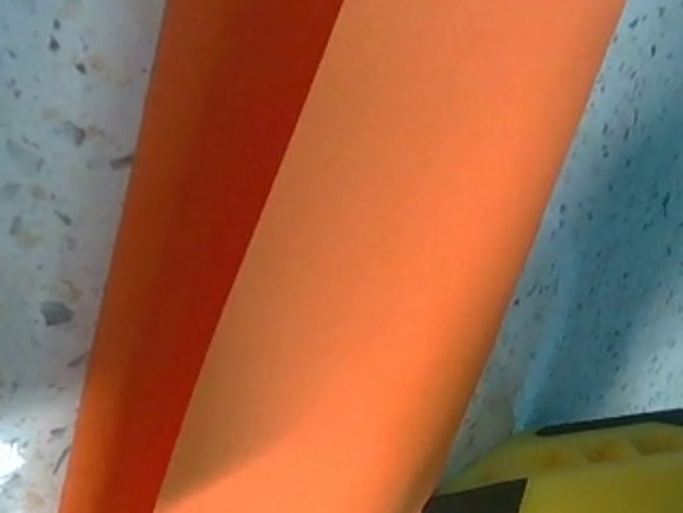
1. camera to the strip at (381, 258) distance pls
Spell it out.
five inches
2. camera to the surface at (167, 409) distance pls
Spell it out.
four inches
3. camera to the surface at (24, 460) distance pls
Spell it out.
three inches
